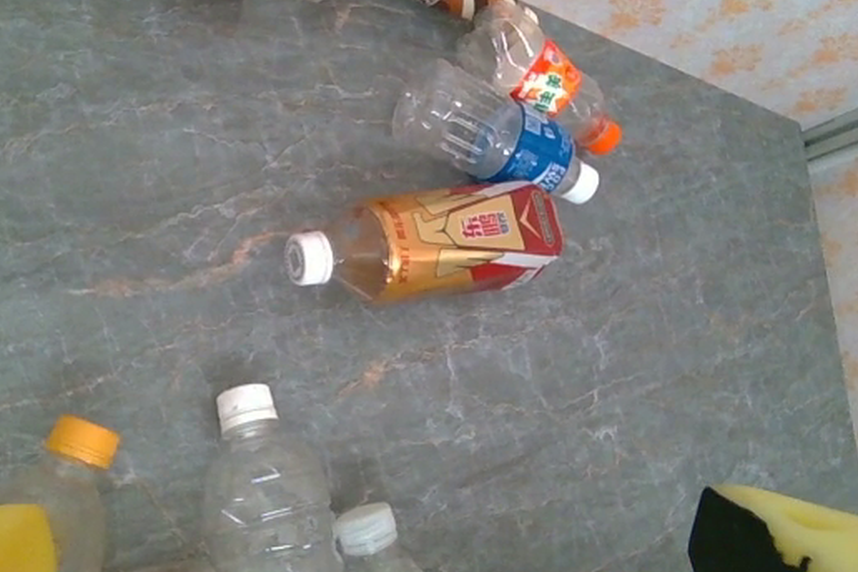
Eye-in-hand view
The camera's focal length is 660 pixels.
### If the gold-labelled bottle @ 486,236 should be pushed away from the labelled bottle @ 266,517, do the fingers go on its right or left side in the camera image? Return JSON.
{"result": "left"}

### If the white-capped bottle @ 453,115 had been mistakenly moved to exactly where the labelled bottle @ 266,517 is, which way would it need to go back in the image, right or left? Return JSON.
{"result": "right"}

